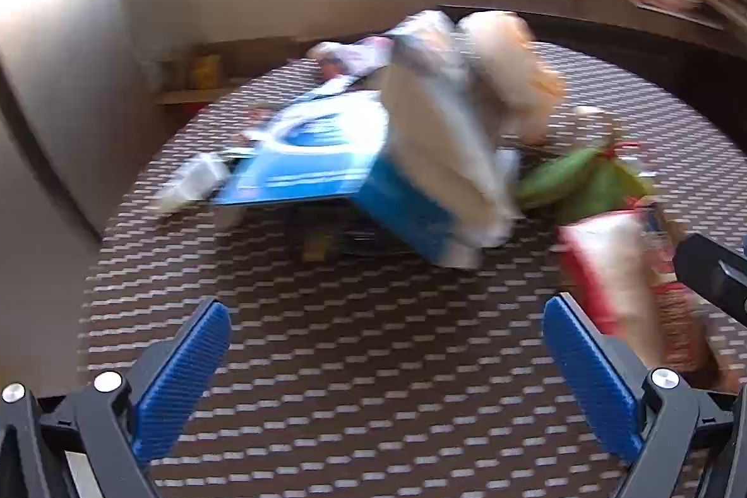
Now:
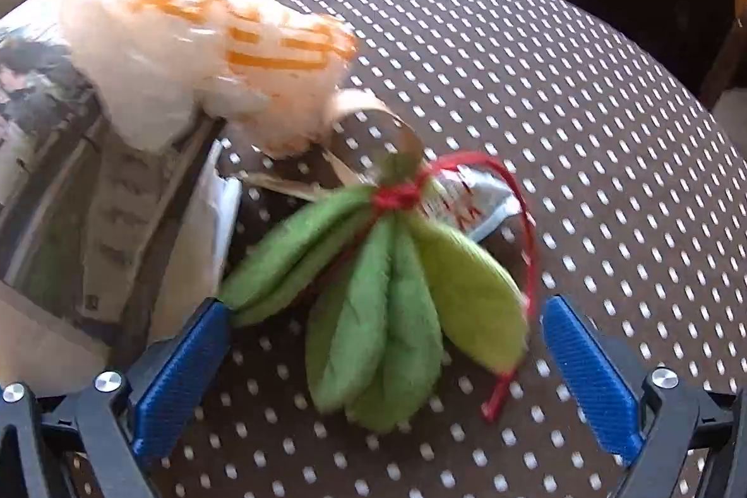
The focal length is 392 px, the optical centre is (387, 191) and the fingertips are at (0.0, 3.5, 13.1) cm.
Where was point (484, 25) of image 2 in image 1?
[586, 100]
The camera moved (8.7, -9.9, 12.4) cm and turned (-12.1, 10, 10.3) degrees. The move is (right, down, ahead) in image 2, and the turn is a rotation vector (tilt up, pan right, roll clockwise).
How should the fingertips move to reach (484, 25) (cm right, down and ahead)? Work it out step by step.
In image 1: (586, 100)
Lens distortion: too large to triangulate
Estimated depth ≈ 21.5 cm
Right of the camera ≈ 5.8 cm
Down from the camera ≈ -10.0 cm
Offset = (right, down, depth) - fingertips = (5.8, -10.0, 21.5) - (0.0, 3.5, 13.1) = (5.8, -13.5, 8.4) cm
Would closing now pinch that exact spot? no
